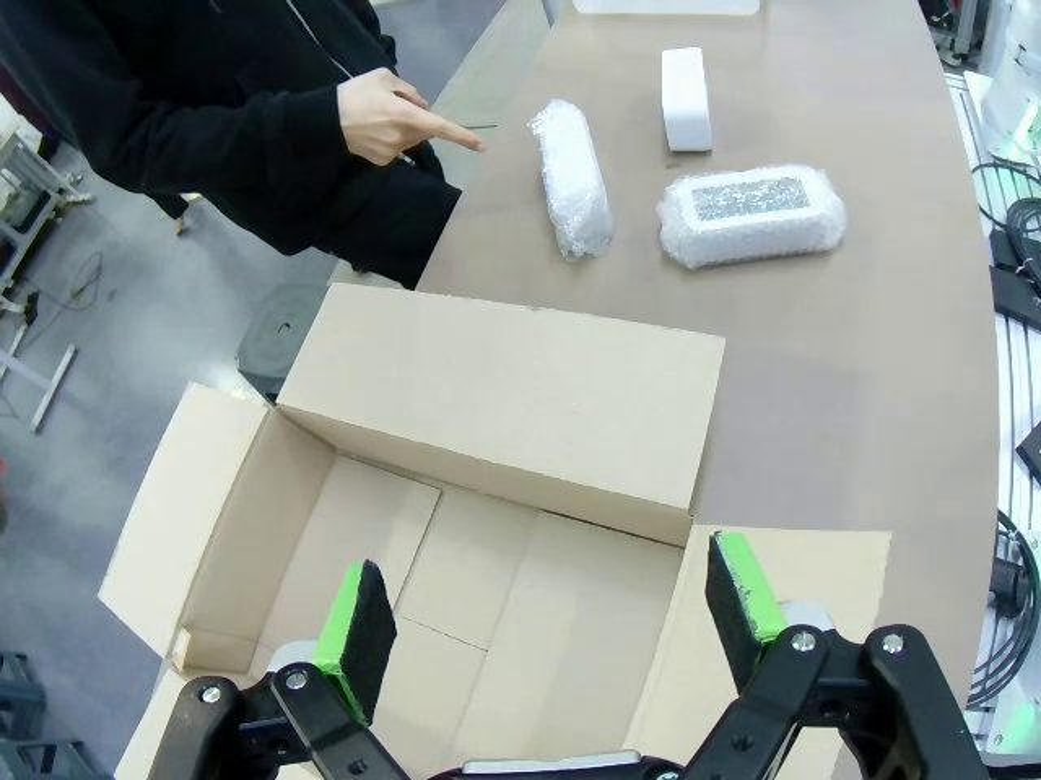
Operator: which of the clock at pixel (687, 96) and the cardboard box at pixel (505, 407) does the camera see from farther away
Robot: the clock
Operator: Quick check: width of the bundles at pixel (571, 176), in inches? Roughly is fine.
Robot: 2 in
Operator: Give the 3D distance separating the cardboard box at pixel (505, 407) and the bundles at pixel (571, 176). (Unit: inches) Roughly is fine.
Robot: 10 in
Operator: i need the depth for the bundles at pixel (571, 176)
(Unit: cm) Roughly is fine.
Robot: 52 cm
